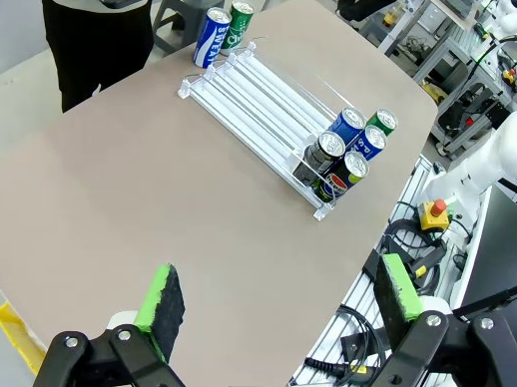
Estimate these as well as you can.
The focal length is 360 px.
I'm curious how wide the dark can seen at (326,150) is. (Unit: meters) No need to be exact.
0.05 m

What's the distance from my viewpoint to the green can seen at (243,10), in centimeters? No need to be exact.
73 cm

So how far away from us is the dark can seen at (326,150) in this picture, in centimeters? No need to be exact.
60 cm

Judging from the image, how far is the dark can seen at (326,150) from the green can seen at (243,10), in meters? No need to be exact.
0.36 m

